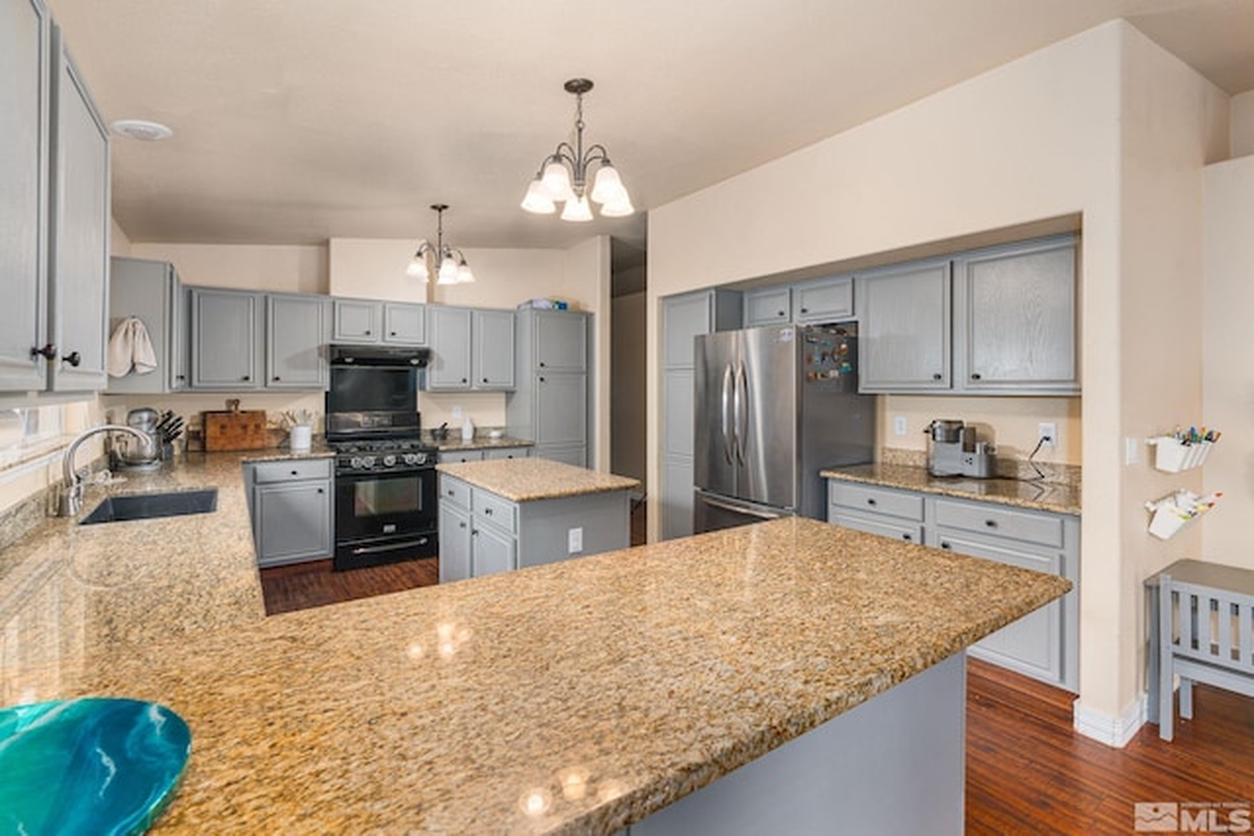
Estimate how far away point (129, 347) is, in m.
3.55
